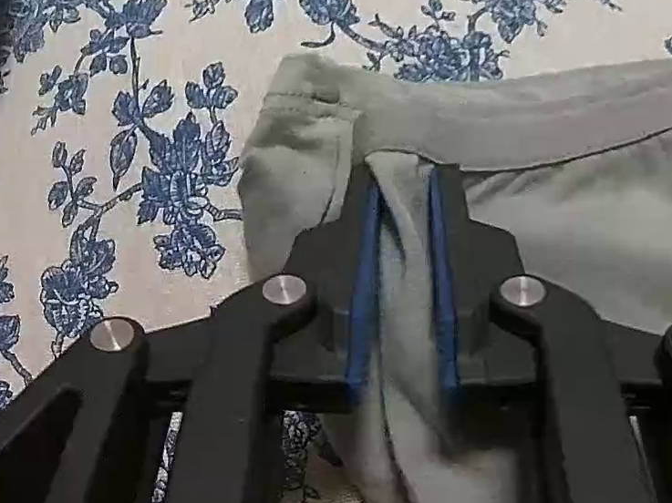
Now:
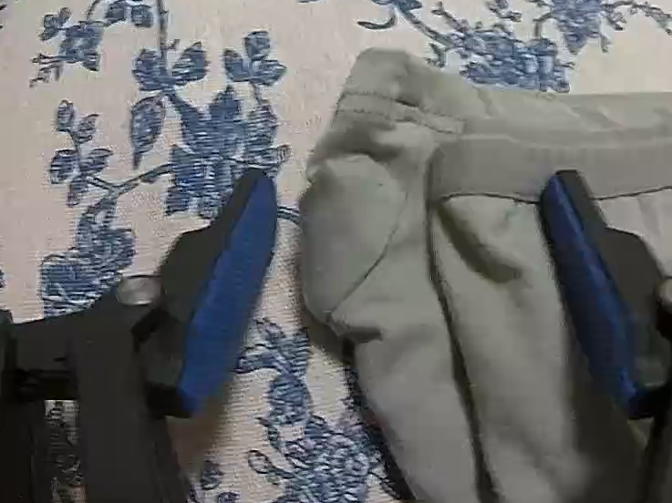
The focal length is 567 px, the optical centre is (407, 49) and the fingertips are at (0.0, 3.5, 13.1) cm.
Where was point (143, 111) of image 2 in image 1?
[120, 142]
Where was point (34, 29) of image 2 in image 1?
[33, 87]
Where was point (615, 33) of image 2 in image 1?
[553, 16]
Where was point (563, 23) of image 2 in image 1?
[498, 15]
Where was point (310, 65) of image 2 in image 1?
[258, 86]
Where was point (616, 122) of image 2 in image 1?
[540, 97]
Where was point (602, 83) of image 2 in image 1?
[536, 65]
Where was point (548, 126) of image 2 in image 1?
[466, 108]
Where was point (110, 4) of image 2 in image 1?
[93, 57]
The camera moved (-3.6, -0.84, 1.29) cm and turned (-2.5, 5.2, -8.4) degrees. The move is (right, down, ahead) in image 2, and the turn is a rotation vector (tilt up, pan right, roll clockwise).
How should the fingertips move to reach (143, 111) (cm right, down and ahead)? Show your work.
Match in image 1: (120, 142)
Lens distortion: too large to triangulate
Depth by eye ≈ 13.7 cm
Right of the camera ≈ -6.9 cm
Down from the camera ≈ 1.6 cm
Offset = (right, down, depth) - fingertips = (-6.9, 1.6, 13.7) - (0.0, 3.5, 13.1) = (-6.9, -1.9, 0.6) cm
If I closed now, would that point be between the fingertips? no
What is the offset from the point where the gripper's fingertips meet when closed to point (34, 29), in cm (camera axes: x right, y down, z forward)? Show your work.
Match in image 1: (33, 87)
Lens distortion: too large to triangulate
Depth by eye ≈ 14.7 cm
Right of the camera ≈ -11.5 cm
Down from the camera ≈ -0.6 cm
Offset = (right, down, depth) - fingertips = (-11.5, -0.6, 14.7) - (0.0, 3.5, 13.1) = (-11.5, -4.1, 1.6) cm
If I closed now, would that point be between the fingertips? no
